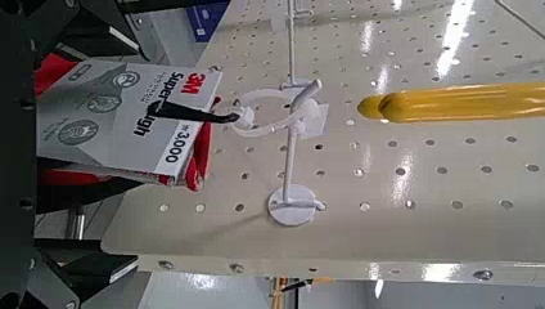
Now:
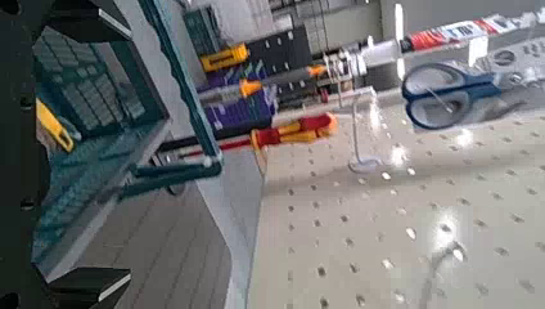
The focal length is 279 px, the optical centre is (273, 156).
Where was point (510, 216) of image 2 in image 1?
[384, 40]
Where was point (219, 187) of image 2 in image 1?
hidden
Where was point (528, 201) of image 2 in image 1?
[401, 33]
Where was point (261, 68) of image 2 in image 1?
out of view
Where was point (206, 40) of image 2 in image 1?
out of view
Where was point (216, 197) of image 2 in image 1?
hidden
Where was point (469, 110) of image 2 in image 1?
out of view
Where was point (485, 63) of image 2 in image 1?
out of view
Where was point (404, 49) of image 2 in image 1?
out of view
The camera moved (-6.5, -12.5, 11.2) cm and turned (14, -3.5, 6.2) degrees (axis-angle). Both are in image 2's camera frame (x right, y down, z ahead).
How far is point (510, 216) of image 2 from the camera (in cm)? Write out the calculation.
Match in image 1: (384, 40)
Lens distortion: small
With the camera's turn undone = (384, 40) rotated by (-14, 3.5, -6.2) degrees = (386, 101)
Shift in x = 386 - 510 = -124 px
Pixels from centre = 386 - 273 = 113 px
Depth = (focal length * move right - pixels from centre * move ahead) / shift = (279 * (-6.5) - 113 * 11.2) / (-124) = (-1813.5 - 1265.6) / (-124) = -3079.1 / (-124) = 24.8 cm
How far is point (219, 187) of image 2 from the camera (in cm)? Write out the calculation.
Match in image 1: hidden, so can't triangulate
Estimated depth ~ 221.2 cm
